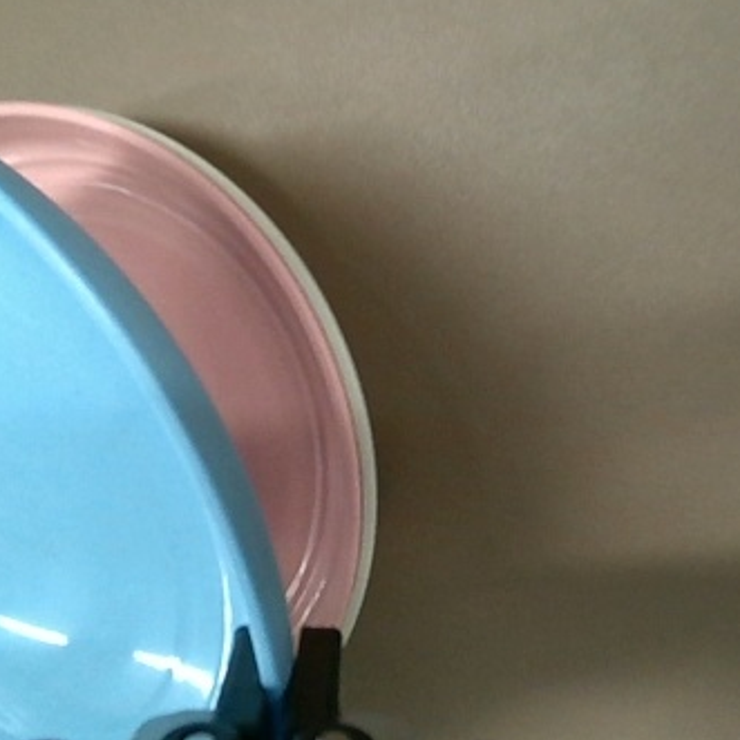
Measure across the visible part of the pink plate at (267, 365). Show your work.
Real size ≈ 13.8 cm
Edges: (60, 105), (370, 554)
Size in the image = √((370 - 60)² + (554 - 105)²) = 546 px
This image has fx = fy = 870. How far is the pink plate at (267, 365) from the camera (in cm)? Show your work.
Distance from the camera = focal length × real size / size in the image = 870 × 13.8 / 546 = 22.0 cm
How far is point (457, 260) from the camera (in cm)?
22.5
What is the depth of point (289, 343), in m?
0.221
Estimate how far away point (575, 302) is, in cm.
21.5
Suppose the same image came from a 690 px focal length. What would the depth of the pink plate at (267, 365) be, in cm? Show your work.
Distance from the camera = focal length × real size / size in the image = 690 × 13.8 / 546 = 17.4 cm
